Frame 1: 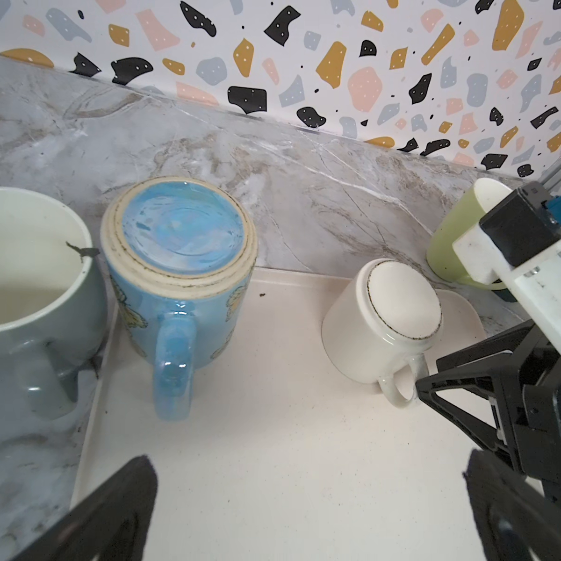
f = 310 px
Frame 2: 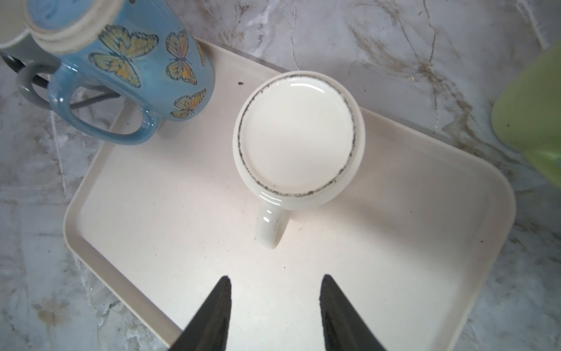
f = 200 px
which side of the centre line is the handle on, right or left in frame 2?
left
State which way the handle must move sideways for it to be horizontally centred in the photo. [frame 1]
right
